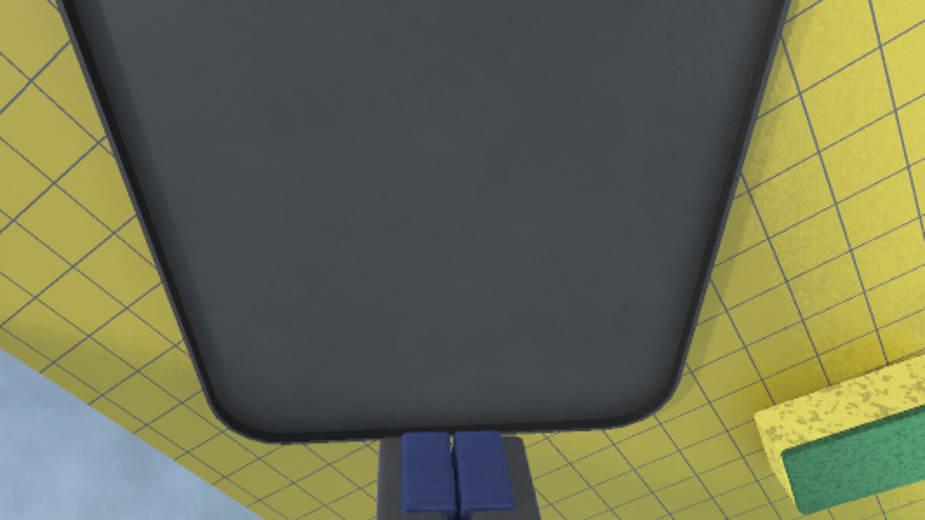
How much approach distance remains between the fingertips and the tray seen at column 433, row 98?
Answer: 154 mm
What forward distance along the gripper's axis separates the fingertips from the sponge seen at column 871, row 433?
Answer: 112 mm
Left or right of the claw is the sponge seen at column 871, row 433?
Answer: Right
